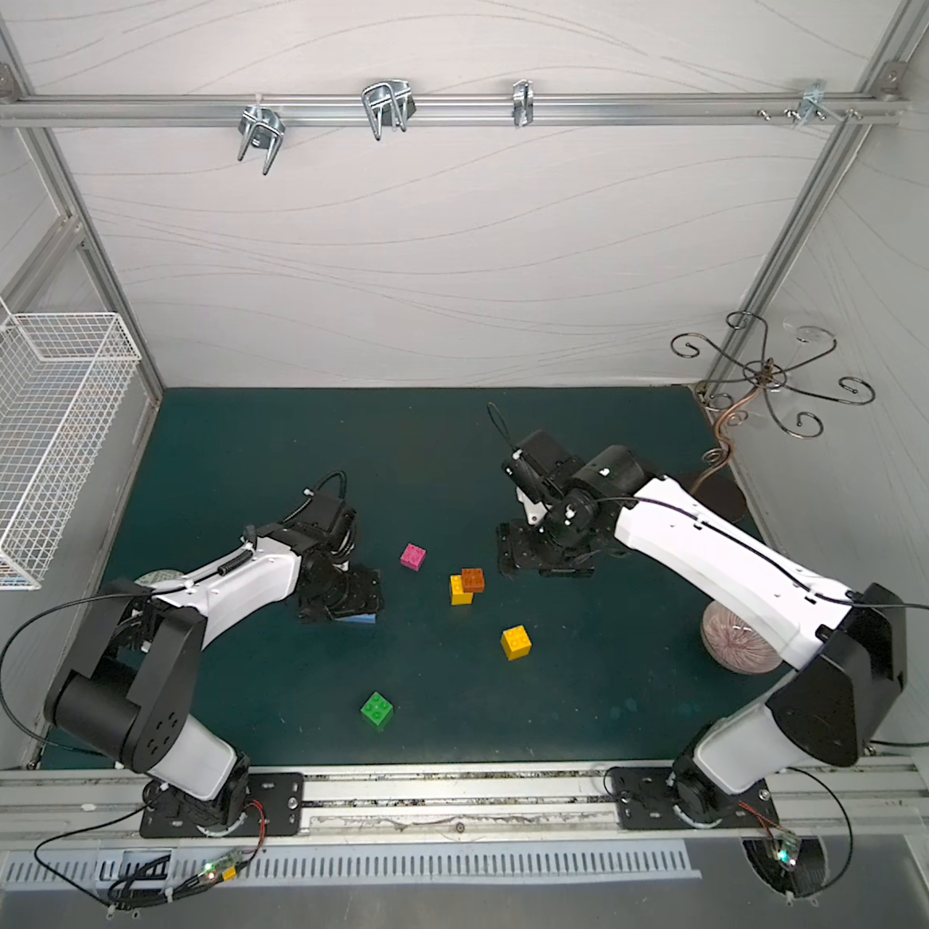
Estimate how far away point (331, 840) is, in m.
0.728
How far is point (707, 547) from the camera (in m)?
0.497
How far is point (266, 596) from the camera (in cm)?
60.5
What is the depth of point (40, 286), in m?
0.838
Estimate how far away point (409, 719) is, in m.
0.818
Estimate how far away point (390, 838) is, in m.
0.731
